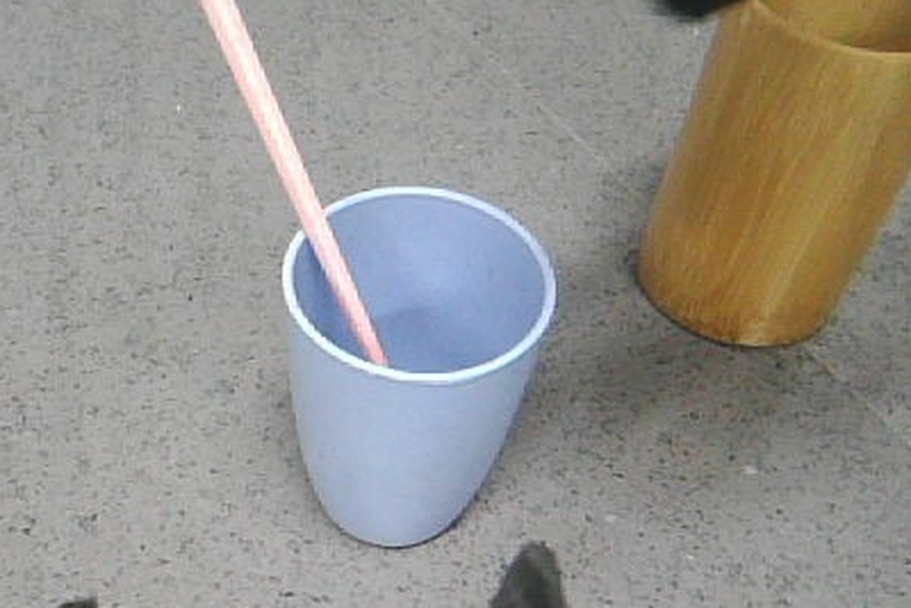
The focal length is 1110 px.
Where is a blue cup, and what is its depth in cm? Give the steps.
Position in the image: (454, 278)
Endpoints: (411, 188), (438, 531)
Apparent size = √((438 - 411)² + (531 - 188)²) = 344 px
Real size ≈ 11.2 cm
Distance = focal length · real size / apparent size = 1110 · 11.2 / 344 = 36.1 cm
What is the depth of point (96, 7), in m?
0.590
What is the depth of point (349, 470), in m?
0.343
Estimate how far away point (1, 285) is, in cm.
46.1
